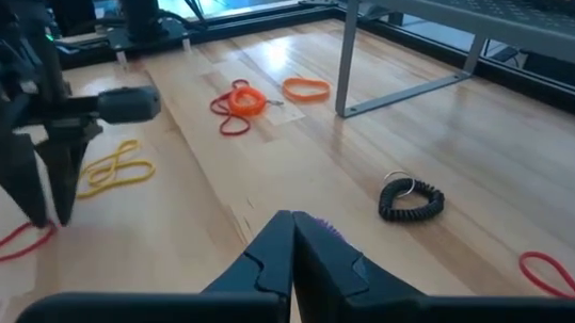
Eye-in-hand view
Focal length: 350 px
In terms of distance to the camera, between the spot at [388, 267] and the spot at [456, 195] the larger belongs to the spot at [456, 195].
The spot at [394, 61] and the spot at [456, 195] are 29.1 centimeters apart.
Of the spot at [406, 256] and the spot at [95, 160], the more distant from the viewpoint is the spot at [95, 160].
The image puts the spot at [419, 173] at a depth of 31.3 centimeters.
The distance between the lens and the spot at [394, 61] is 52.2 centimeters.
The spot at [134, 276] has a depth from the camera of 22.4 centimeters.
